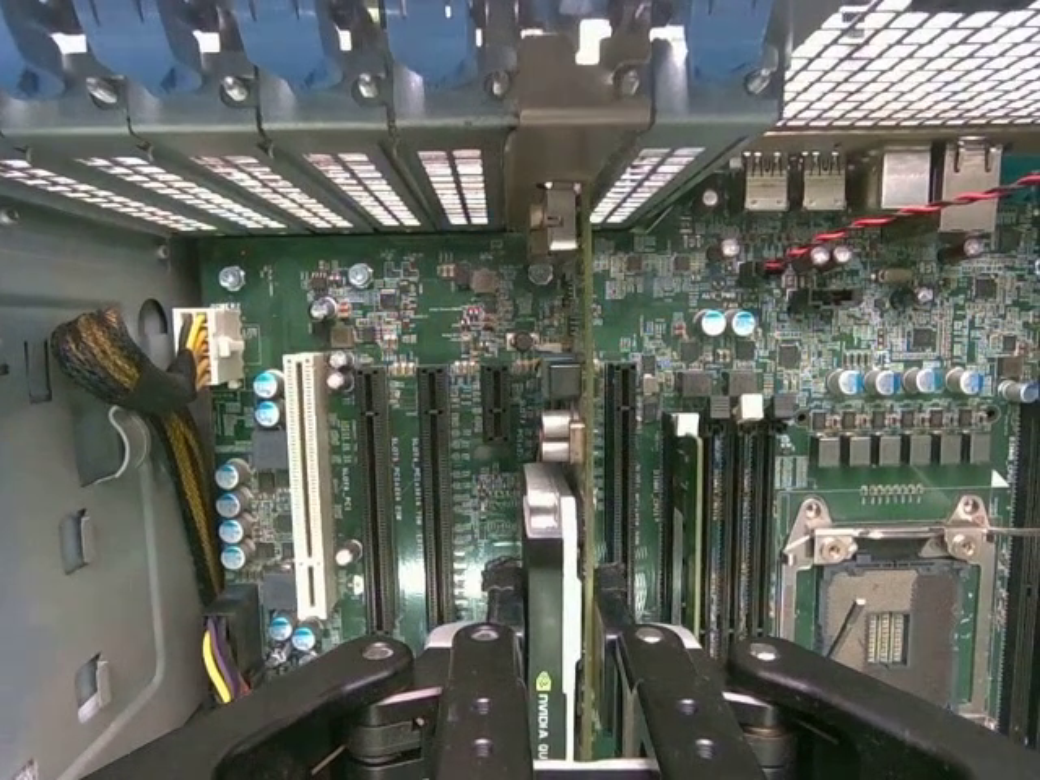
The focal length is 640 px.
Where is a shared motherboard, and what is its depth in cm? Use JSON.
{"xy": [810, 426], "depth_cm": 21.8}
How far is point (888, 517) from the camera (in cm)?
22.1
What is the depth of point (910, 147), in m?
0.18
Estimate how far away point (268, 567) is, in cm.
21.7
